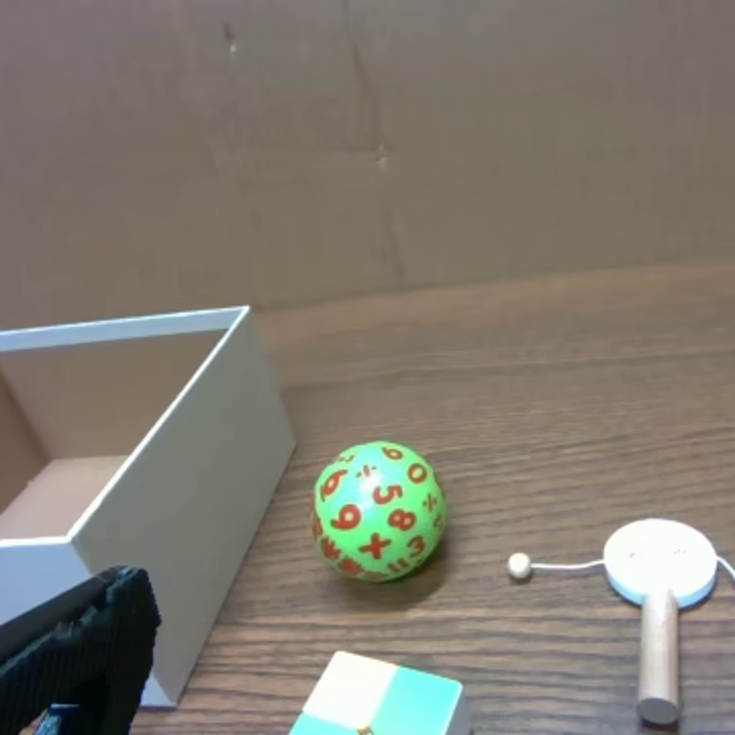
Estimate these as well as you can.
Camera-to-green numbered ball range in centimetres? ~30 cm
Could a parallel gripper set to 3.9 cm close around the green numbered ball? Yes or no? no
